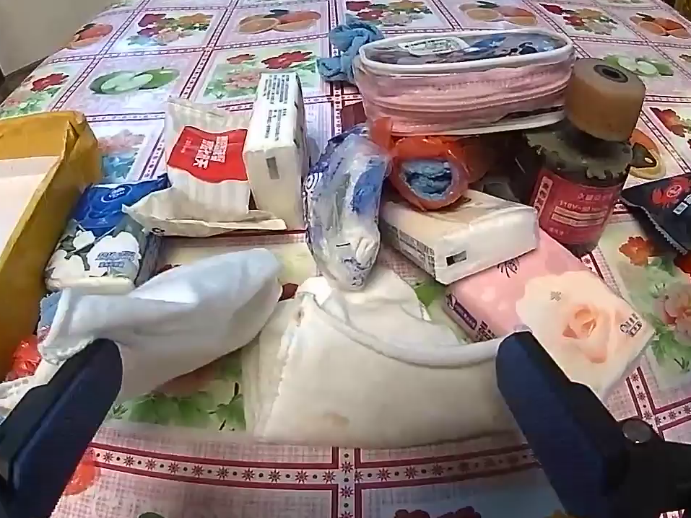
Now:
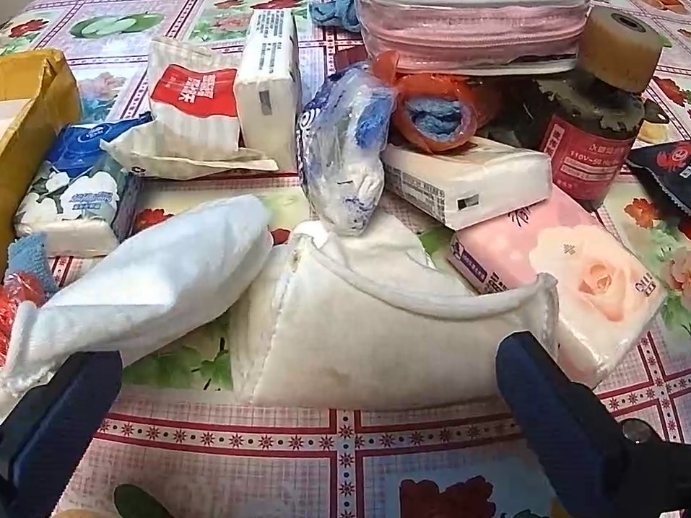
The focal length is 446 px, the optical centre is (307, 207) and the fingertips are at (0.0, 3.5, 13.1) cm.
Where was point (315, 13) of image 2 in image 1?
[322, 68]
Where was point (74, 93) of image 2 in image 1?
[96, 153]
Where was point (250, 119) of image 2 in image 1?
[259, 183]
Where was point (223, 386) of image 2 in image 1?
[237, 427]
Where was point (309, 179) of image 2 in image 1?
[313, 239]
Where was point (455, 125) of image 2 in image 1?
[447, 184]
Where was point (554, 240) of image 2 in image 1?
[541, 288]
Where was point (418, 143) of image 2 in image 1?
[413, 201]
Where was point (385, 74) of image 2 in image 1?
[381, 139]
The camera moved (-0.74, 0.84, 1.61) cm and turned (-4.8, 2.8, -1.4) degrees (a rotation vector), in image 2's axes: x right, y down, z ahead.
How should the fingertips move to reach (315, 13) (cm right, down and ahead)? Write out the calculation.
Same point in image 1: (322, 68)
Lens distortion: too large to triangulate
Depth by eye ~ 30.3 cm
Right of the camera ~ 0.6 cm
Down from the camera ~ -14.2 cm
Offset = (right, down, depth) - fingertips = (0.6, -14.2, 30.3) - (0.0, 3.5, 13.1) = (0.6, -17.7, 17.2) cm
Would closing now pinch that exact spot? no
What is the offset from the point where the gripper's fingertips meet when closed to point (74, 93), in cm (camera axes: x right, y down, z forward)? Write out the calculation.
Same point in image 1: (96, 153)
Lens distortion: too large to triangulate
Depth by eye ~ 22.7 cm
Right of the camera ~ -13.5 cm
Down from the camera ~ -6.6 cm
Offset = (right, down, depth) - fingertips = (-13.5, -6.6, 22.7) - (0.0, 3.5, 13.1) = (-13.5, -10.1, 9.6) cm
Would closing now pinch that exact spot? no
